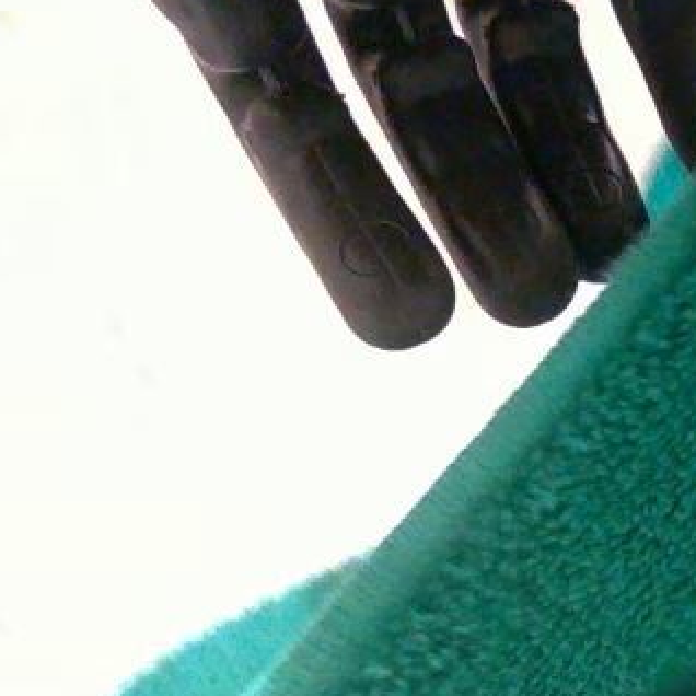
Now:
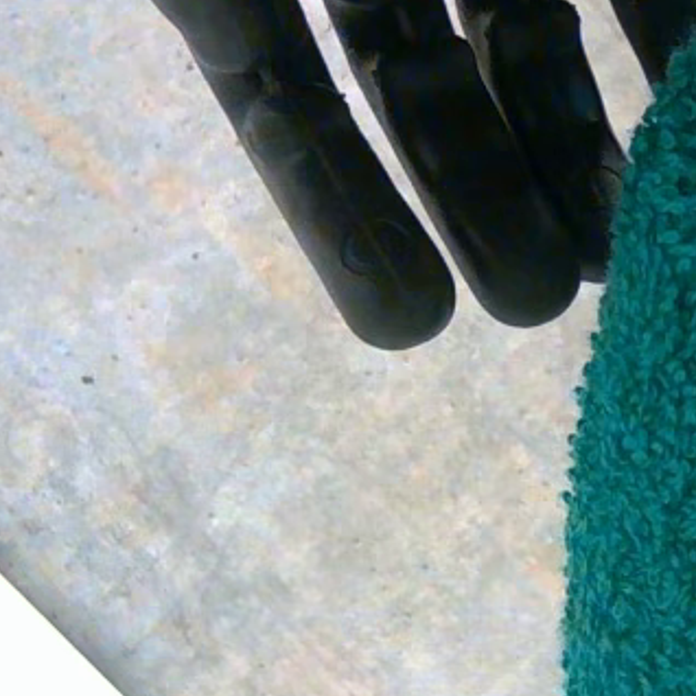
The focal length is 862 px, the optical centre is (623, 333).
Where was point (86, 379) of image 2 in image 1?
out of view
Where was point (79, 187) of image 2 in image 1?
out of view
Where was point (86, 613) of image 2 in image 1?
out of view
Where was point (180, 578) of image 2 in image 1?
out of view
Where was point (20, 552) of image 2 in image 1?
out of view
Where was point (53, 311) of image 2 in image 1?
out of view
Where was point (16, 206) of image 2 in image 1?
out of view
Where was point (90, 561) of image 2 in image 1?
out of view
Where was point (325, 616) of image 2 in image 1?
out of view
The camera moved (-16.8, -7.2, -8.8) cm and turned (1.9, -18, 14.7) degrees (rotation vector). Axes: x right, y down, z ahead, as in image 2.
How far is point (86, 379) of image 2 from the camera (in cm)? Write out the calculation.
In image 1: out of view, so can't triangulate
Depth ≈ 57.6 cm
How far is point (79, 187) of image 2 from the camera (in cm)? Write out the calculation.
In image 1: out of view, so can't triangulate
Depth ≈ 57.6 cm
